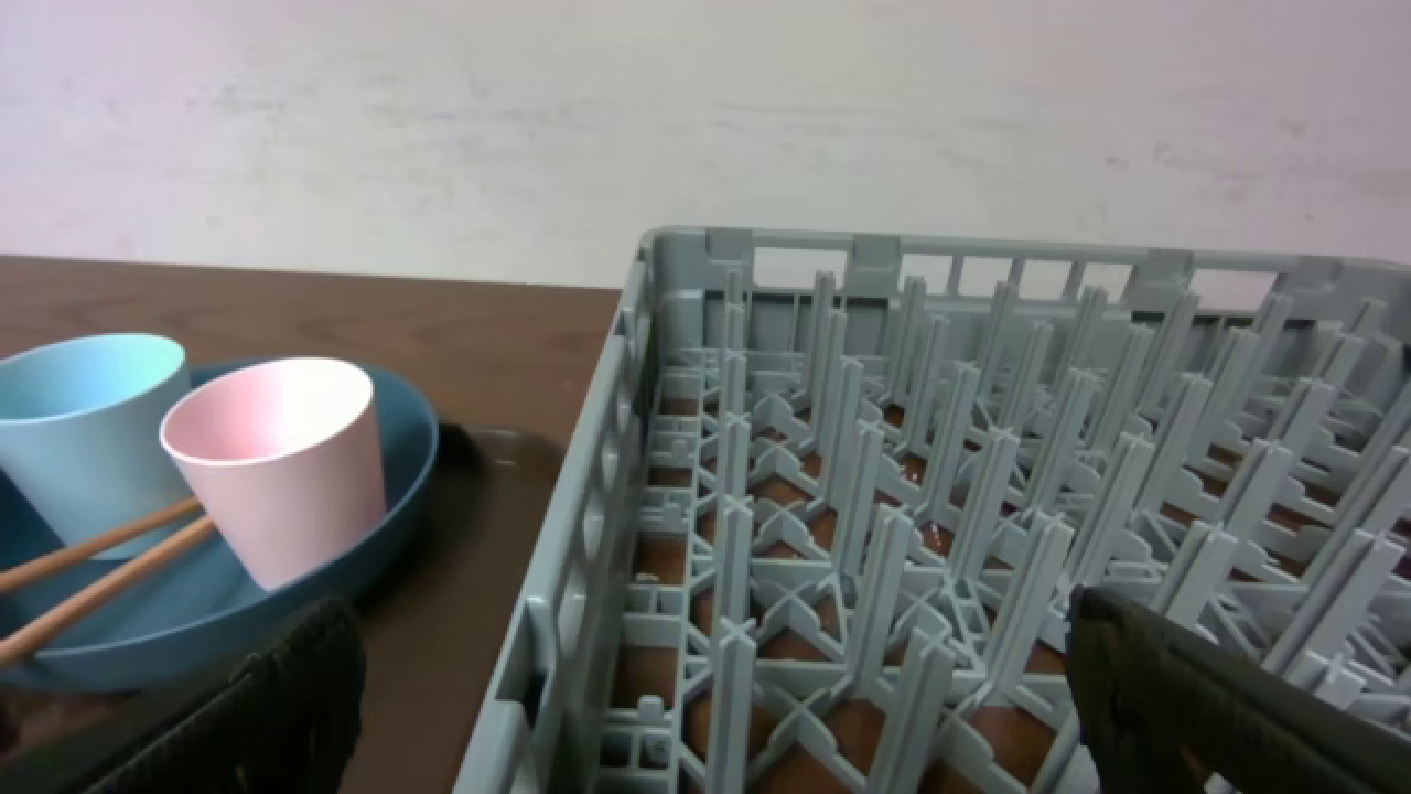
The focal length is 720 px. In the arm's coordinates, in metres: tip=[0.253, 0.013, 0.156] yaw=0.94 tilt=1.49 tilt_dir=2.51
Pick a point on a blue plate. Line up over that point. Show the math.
Blue plate: at (331, 576)
Where the gripper would land: below the picture
Offset right in the picture ~ -0.143 m
Offset up in the picture ~ 0.142 m
Picture right, in the arm's axes = (cos(yaw), sin(yaw)) = (cos(0.94), sin(0.94)) = (0.590, 0.808)
Picture up, in the arm's axes = (-sin(yaw), cos(yaw)) = (-0.808, 0.590)
Move = offset right * picture right + offset up * picture up = -0.143 * (0.590, 0.808) + 0.142 * (-0.808, 0.590) = (-0.199, -0.032) m
Target = tip + move = (0.253, 0.013) + (-0.199, -0.032) = (0.054, -0.019) m
Length of the move = sqrt((-0.199)**2 + (-0.032)**2) = 0.202 m
Lined up before moving (within 0.02 m)? 0.202 >= 0.02, so no
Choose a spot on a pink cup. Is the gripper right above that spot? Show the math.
Pink cup: at (278, 462)
Where the gripper would land: below the picture
Offset right in the picture ~ -0.150 m
Offset up in the picture ~ 0.144 m
Picture right, in the arm's axes = (cos(yaw), sin(yaw)) = (cos(0.94), sin(0.94)) = (0.590, 0.808)
Picture up, in the arm's axes = (-sin(yaw), cos(yaw)) = (-0.808, 0.590)
Move = offset right * picture right + offset up * picture up = -0.150 * (0.590, 0.808) + 0.144 * (-0.808, 0.590) = (-0.205, -0.036) m
Target = tip + move = (0.253, 0.013) + (-0.205, -0.036) = (0.048, -0.023) m
Length of the move = sqrt((-0.205)**2 + (-0.036)**2) = 0.208 m
Lined up (within 0.02 m)? 0.208 >= 0.02, so no
